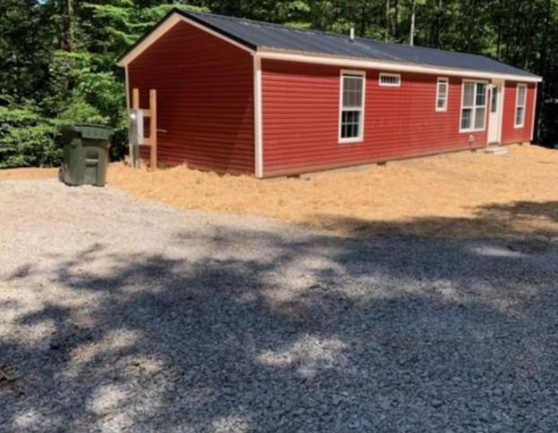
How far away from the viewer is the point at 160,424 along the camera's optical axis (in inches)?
97.8

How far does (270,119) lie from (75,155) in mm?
3472

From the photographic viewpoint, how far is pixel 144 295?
4.18m

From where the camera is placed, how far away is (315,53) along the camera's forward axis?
33.8ft

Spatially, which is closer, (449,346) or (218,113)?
(449,346)

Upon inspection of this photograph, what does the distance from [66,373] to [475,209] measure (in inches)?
262

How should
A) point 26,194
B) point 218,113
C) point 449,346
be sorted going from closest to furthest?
1. point 449,346
2. point 26,194
3. point 218,113

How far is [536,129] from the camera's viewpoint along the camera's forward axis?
25.9m

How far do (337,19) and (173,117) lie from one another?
19.0 metres

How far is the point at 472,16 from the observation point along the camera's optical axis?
2617 cm

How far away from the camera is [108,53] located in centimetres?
1734

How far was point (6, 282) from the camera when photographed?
4458 millimetres

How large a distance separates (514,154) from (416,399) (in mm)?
16530

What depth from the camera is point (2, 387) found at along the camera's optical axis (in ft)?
9.31

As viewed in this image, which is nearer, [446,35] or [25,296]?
[25,296]

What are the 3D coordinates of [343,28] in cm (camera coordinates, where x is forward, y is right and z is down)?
(2636, 324, -950)

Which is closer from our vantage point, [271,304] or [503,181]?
[271,304]

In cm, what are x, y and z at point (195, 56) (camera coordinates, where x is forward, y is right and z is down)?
(1092, -173, -330)

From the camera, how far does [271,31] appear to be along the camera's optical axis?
1145 cm

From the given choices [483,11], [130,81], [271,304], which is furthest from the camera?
[483,11]

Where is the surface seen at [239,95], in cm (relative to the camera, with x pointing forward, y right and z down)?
(1003, -74, -231)

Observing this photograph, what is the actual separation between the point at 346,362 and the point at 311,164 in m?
8.19

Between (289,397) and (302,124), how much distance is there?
8.40m
